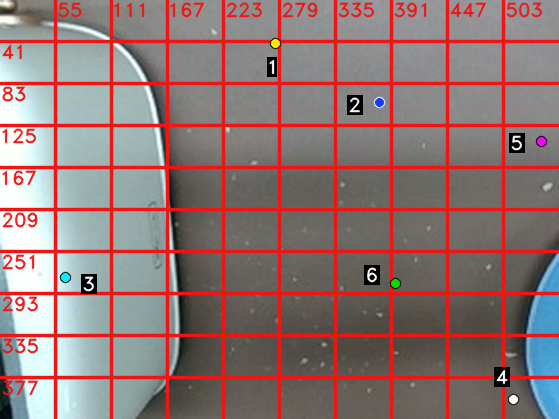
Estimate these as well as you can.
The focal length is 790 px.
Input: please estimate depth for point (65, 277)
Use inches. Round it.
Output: 14 in
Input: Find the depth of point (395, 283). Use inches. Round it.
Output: 19 in
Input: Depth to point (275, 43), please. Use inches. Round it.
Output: 19 in
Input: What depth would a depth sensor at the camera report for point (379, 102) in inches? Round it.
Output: 18 in
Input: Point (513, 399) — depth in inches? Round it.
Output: 19 in
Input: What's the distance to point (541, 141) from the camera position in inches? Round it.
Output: 18 in
